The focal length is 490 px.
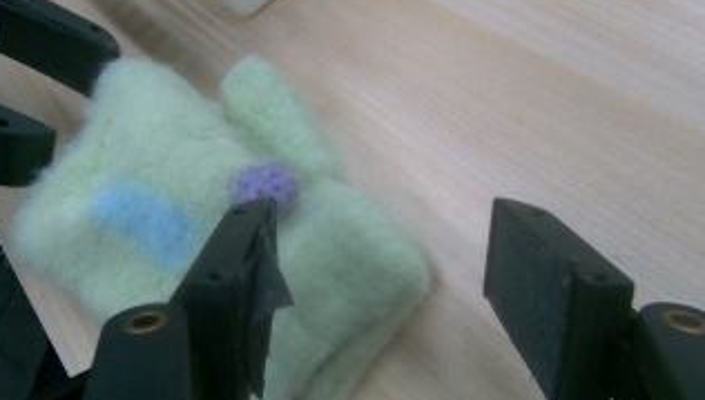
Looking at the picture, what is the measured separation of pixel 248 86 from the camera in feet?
0.520

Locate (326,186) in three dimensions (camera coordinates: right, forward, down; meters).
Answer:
(-0.008, 0.141, -0.004)

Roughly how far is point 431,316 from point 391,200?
0.130 ft

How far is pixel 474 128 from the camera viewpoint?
0.163 meters

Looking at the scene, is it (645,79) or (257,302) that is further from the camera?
(645,79)

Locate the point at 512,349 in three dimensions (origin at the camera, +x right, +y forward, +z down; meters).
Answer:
(0.042, 0.129, 0.040)

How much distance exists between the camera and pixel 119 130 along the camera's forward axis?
136mm

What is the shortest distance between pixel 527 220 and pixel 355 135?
9.4 cm

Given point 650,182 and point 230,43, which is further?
point 230,43

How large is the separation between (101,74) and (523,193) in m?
0.141

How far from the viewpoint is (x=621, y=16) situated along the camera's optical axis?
16.8 cm

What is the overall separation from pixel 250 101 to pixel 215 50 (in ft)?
0.232

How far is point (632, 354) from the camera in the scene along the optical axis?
68mm

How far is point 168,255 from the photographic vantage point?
11.7cm

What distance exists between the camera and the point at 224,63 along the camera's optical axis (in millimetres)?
207

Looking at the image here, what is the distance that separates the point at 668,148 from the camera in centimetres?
14.4

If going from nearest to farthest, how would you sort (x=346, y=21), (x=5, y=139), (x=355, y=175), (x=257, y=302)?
1. (x=257, y=302)
2. (x=5, y=139)
3. (x=355, y=175)
4. (x=346, y=21)

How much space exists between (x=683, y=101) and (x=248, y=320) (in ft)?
0.481

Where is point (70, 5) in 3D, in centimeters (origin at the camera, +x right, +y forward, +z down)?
(-15.3, 25.7, -10.5)

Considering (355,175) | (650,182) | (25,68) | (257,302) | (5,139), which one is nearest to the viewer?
(257,302)

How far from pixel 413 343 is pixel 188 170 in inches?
3.10

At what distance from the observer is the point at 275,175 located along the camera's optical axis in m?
0.123

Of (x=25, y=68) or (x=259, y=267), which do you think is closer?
(x=259, y=267)
